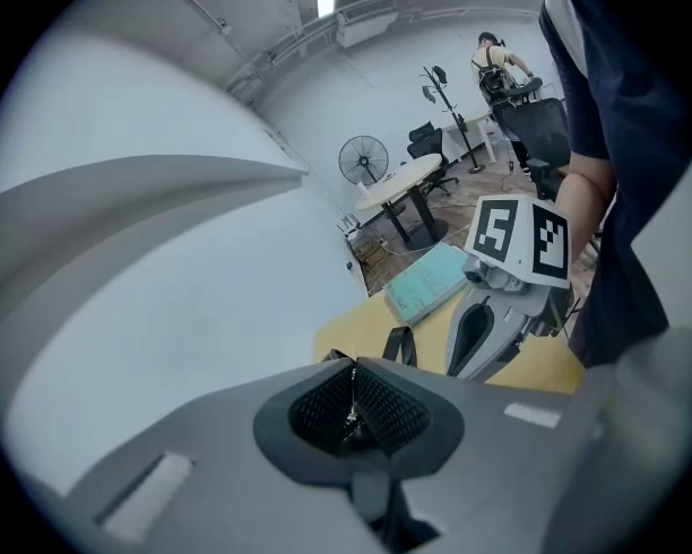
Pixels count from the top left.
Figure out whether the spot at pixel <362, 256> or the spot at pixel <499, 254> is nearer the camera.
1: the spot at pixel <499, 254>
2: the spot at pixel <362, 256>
1
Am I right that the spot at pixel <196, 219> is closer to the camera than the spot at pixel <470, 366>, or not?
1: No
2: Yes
1
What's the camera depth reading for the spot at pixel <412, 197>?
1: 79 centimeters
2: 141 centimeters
2
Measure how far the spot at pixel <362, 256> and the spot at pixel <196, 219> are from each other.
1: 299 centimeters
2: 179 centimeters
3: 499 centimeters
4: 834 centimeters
2
